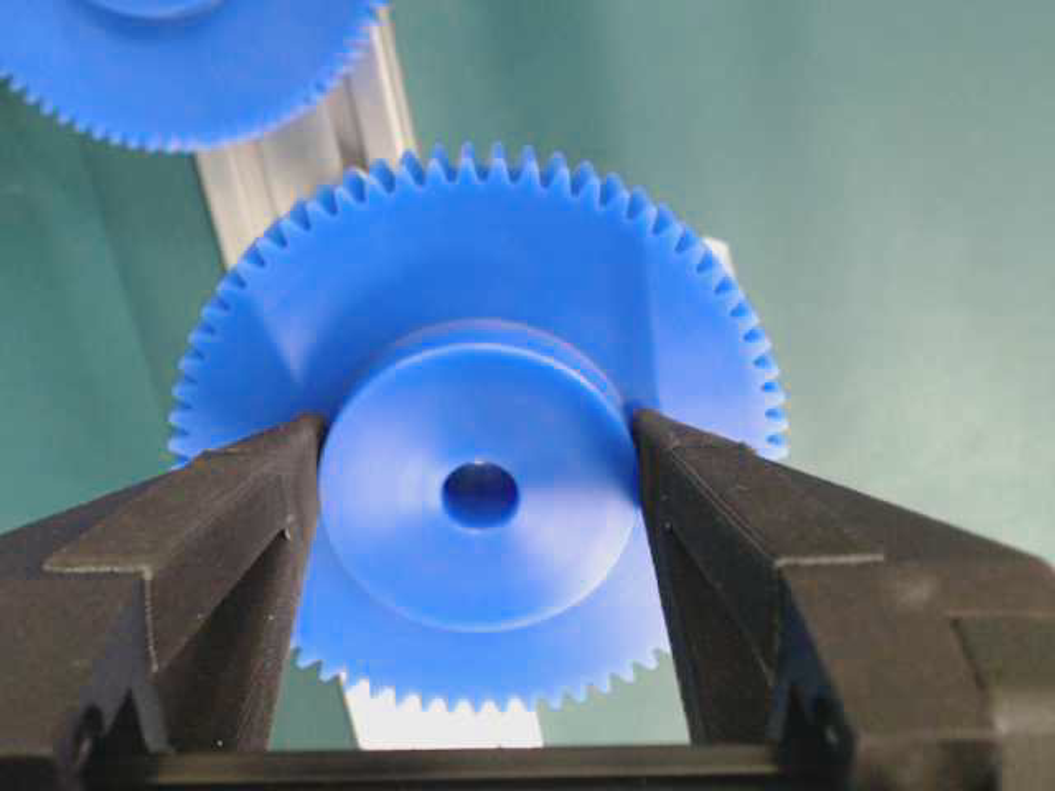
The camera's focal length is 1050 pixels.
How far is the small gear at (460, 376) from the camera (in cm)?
17.3
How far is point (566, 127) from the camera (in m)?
0.332
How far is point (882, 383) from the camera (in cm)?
35.7
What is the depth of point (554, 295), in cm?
16.0
